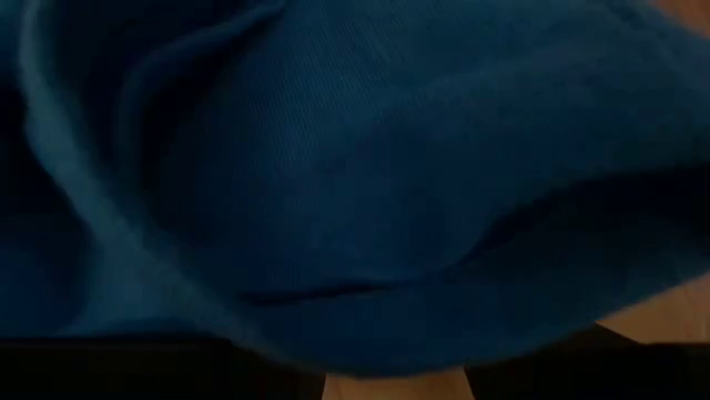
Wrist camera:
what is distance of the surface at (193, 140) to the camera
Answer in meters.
I'd estimate 0.096 meters.
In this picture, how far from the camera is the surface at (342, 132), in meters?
Maybe 0.091 meters.
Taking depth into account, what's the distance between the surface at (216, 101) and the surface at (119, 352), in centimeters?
About 7.5 centimeters, straight-line.
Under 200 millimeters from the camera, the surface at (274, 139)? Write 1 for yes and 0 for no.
1
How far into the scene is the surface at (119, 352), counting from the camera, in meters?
I'd say 0.034 meters.
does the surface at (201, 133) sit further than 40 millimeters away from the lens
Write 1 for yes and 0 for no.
1
